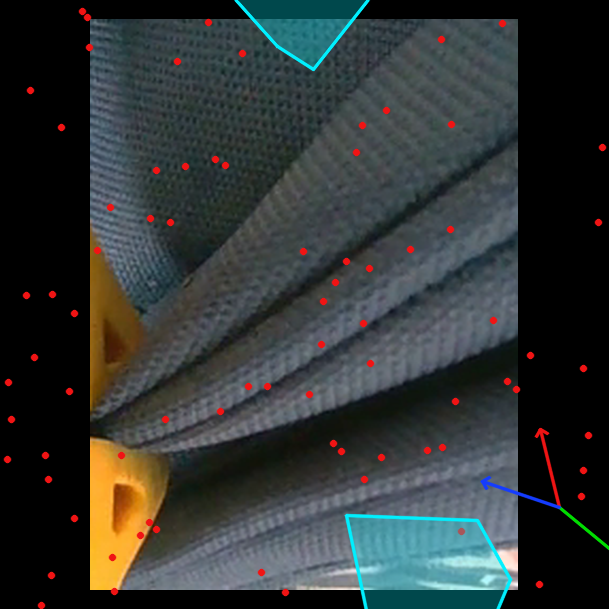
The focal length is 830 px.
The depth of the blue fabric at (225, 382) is 0.073 m.
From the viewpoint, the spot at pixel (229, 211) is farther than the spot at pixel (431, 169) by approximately 0.042 m.
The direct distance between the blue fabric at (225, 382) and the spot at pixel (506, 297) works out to 0.025 m.
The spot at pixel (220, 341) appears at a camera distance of 0.074 m.
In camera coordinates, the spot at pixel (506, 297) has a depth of 0.063 m.
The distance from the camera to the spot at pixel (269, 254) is 0.070 m.
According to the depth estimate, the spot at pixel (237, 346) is 0.073 m from the camera.
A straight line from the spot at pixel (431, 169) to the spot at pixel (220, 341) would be 0.024 m long.
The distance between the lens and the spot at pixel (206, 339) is 0.074 m.
